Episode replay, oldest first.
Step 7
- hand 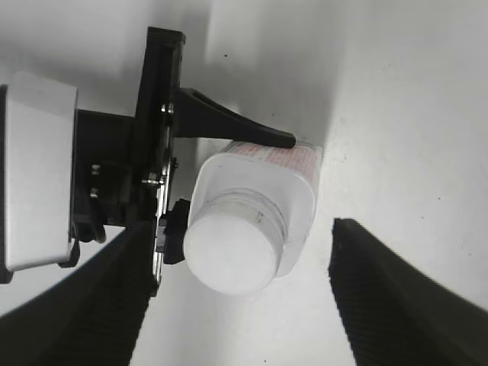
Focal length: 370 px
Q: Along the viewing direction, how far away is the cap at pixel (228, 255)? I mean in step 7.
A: about 14.2 cm
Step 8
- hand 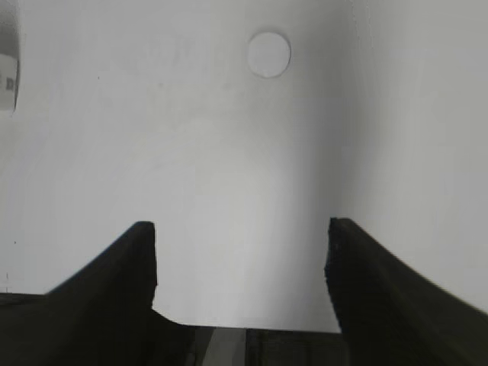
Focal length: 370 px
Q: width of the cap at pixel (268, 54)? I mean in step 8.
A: about 3.9 cm
